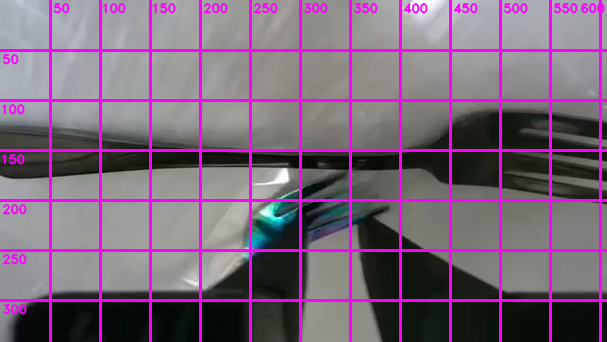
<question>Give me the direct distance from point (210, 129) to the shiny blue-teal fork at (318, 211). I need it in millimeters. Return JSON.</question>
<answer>{"answer_mm": 44}</answer>
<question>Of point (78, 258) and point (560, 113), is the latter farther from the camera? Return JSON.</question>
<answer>{"answer": false}</answer>
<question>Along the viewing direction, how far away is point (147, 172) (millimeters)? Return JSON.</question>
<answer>{"answer_mm": 98}</answer>
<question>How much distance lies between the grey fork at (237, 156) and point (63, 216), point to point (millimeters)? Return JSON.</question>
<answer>{"answer_mm": 78}</answer>
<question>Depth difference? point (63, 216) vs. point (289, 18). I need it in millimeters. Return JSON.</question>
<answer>{"answer_mm": 43}</answer>
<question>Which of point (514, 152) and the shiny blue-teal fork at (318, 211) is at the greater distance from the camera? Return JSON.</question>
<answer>{"answer": "shiny blue-teal fork at (318, 211)"}</answer>
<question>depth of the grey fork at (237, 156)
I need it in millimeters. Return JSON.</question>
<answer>{"answer_mm": 91}</answer>
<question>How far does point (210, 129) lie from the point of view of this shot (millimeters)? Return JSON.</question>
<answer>{"answer_mm": 89}</answer>
